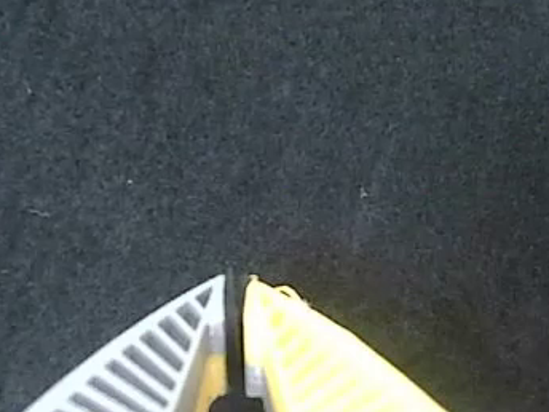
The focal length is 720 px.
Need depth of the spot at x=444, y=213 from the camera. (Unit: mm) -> 169 millimeters
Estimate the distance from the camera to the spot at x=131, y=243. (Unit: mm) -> 156 millimeters
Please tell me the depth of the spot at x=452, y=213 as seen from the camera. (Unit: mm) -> 169 millimeters
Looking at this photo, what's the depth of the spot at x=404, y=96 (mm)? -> 173 millimeters
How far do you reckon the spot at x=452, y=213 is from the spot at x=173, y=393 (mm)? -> 90 millimeters
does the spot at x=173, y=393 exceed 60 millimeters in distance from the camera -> yes
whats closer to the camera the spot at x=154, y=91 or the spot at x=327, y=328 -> the spot at x=327, y=328
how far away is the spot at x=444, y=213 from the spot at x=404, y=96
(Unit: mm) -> 29 millimeters
